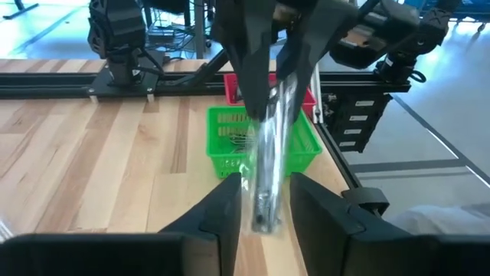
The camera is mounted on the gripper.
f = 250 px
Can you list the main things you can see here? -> Wooden tabletop, green basket, red container, robot arms, black gripper fingers, clear plastic-looking item
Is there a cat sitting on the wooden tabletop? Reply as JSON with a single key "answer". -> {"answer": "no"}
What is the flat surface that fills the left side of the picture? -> A wooden tabletop
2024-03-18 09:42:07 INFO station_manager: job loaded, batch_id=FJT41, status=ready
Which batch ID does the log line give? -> FJT41
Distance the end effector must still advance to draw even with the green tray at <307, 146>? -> approx. 240 millimetres
